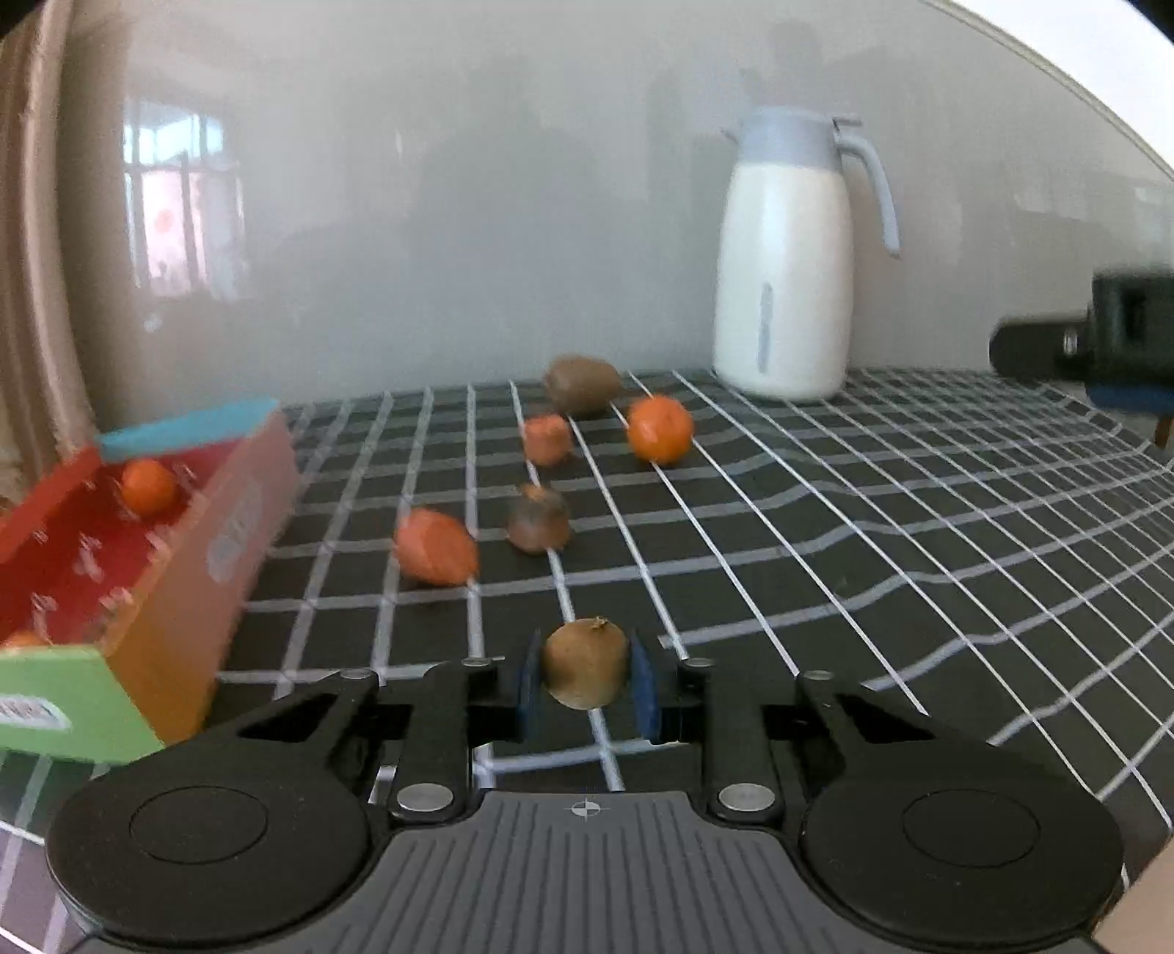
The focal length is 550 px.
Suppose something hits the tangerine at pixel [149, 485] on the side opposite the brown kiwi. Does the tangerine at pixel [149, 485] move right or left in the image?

right

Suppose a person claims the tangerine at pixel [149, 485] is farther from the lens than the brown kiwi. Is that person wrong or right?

right

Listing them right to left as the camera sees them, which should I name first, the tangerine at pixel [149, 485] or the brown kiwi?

the brown kiwi

